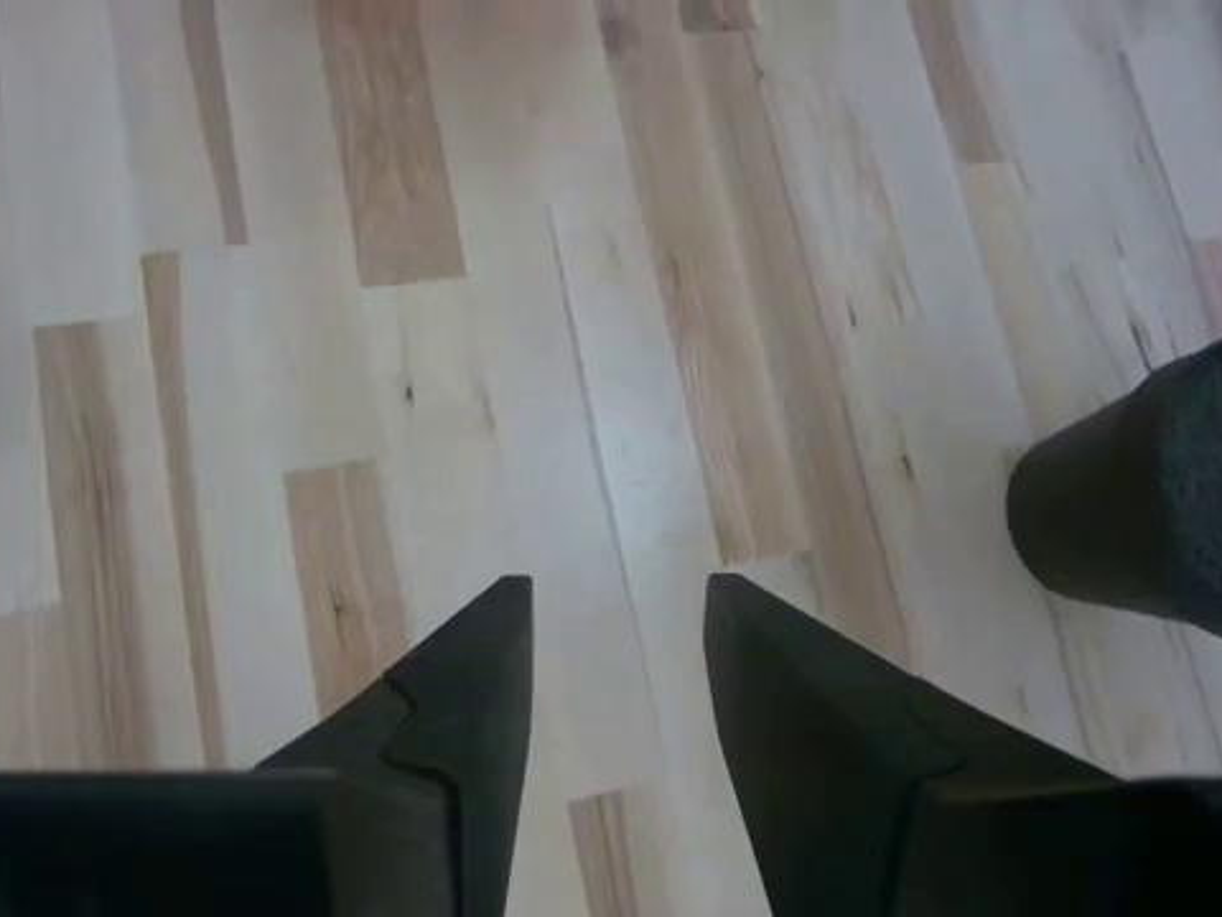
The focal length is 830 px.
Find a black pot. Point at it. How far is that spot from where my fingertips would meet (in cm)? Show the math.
Where the fingertips would meet: pixel (625, 605), depth ≈ 10.9 cm
Black pot: pixel (1182, 497), depth ≈ 30.9 cm
Forward = object depth - fingertip depth = 30.9 - 10.9 = 20.0 cm
Right of the fingertips ≈ 23.0 cm
Down from the fingertips ≈ -0.6 cm
Total distance = sqrt(forward^2 + right^2 + down^2) = sqrt(20.0^2 + 23.0^2 + (-0.6)^2) = 30.5 cm
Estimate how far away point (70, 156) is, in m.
0.344
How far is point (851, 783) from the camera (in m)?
0.067
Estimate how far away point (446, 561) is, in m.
0.343
